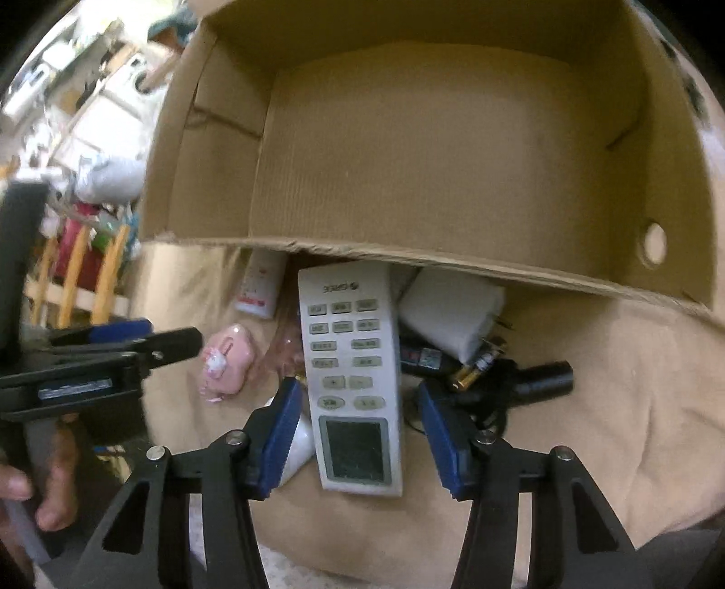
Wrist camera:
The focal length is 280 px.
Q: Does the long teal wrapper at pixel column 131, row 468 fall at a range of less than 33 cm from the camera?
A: no long teal wrapper in view
Q: At which pixel can you see an open cardboard box, and how far away, in cm?
A: column 431, row 159, 15 cm
Q: From this vantage point, how far off is the white charger (cm)? Round it. Just the number.
A: 13
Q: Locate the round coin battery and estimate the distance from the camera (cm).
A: not in the image
